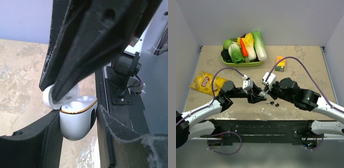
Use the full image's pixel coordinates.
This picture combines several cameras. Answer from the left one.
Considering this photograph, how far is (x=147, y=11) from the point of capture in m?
0.105

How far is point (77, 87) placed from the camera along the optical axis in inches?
5.80

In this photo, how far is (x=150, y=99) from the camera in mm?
484

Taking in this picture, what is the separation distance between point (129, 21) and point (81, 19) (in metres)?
0.035

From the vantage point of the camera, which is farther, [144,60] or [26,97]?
[144,60]

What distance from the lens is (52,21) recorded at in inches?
3.83

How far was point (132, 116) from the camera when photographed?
42.1 centimetres

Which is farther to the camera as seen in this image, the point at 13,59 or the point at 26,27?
the point at 26,27

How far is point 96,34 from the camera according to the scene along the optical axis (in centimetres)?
8.5

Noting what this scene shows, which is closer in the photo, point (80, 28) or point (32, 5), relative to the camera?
point (80, 28)

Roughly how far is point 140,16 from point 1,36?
2.551 ft

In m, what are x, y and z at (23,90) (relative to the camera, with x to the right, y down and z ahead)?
(-0.199, 0.021, 0.456)

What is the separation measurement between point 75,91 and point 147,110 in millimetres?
386

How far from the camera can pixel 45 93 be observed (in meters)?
0.113

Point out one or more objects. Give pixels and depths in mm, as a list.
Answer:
- white charging case (77, 119): 105 mm

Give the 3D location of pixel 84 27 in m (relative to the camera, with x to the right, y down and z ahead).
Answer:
(0.001, -0.036, 0.087)

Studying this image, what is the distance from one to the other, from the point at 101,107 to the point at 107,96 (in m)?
0.362

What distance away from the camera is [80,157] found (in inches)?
13.07
